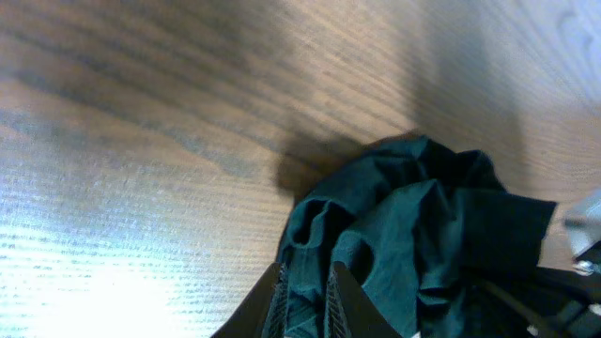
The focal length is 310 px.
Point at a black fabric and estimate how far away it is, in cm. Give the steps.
Location: (414, 216)
Opposite edges: (283, 237), (543, 237)
Size in the image = 543 - 283 = 260 px
Actual size ~ 16.2 cm
Distance from the camera = focal length * actual size / size in the image = 310 * 16.2 / 260 = 19.3 cm
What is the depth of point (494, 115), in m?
0.323
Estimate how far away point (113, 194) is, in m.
0.146
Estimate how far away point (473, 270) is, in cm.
21.0
